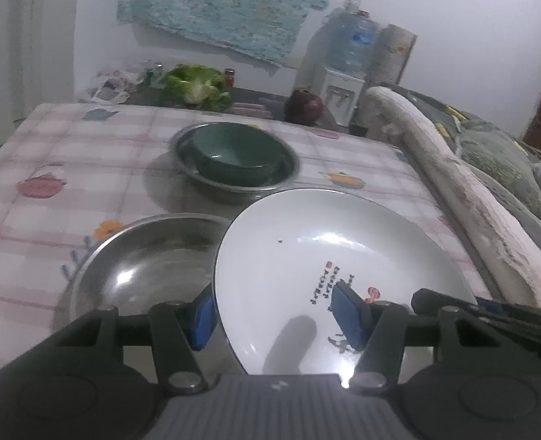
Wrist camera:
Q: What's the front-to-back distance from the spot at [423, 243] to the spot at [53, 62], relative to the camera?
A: 3.4 feet
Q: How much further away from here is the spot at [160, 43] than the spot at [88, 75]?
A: 0.9 feet
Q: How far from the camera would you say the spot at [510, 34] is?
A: 5.6 feet
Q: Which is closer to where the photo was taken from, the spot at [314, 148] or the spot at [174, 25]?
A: the spot at [314, 148]
